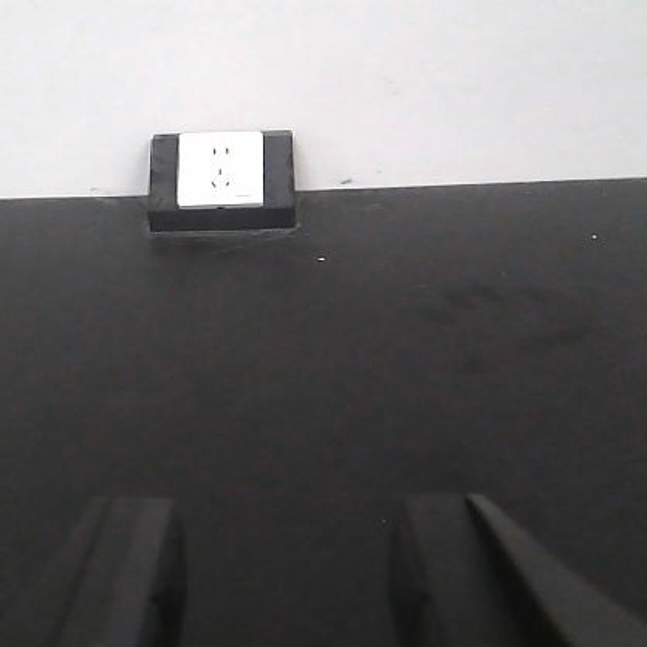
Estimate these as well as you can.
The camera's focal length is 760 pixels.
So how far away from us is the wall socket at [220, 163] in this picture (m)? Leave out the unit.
0.762
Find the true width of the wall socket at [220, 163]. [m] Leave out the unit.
0.085
